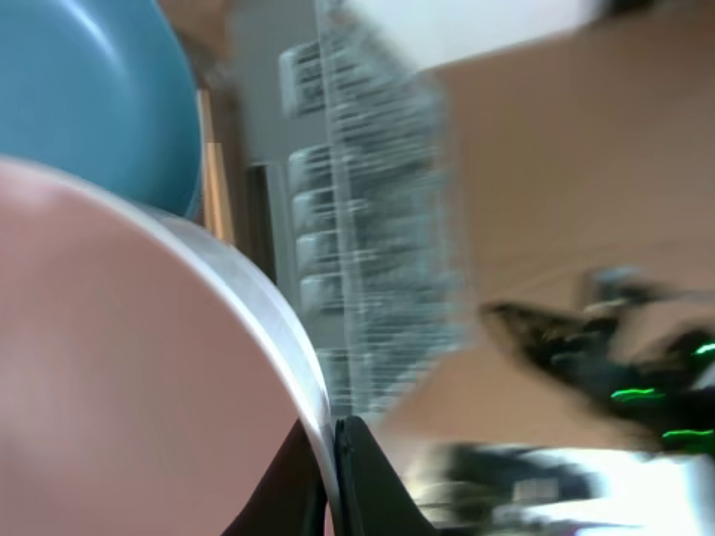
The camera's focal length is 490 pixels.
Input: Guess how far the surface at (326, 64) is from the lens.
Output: 45 centimeters
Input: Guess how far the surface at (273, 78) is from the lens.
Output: 46 centimeters
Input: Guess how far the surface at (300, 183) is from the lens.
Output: 46 centimeters
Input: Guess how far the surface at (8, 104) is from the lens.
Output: 27 centimeters
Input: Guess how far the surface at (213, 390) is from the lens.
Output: 12 centimeters
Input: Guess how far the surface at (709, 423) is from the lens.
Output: 45 centimeters
